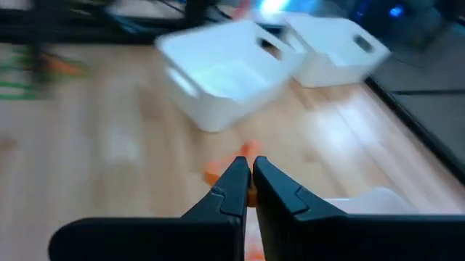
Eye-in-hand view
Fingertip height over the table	17.6 centimeters
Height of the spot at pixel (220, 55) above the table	2.1 centimeters
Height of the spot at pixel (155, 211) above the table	0.0 centimeters
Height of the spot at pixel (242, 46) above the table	3.9 centimeters
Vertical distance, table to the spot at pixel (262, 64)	2.5 centimeters
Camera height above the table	26.7 centimeters
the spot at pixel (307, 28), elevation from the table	6.1 centimeters
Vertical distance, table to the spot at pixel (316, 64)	5.4 centimeters
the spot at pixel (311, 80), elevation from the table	1.9 centimeters
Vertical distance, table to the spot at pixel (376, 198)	6.5 centimeters
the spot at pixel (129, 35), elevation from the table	1.8 centimeters
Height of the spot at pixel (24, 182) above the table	0.0 centimeters
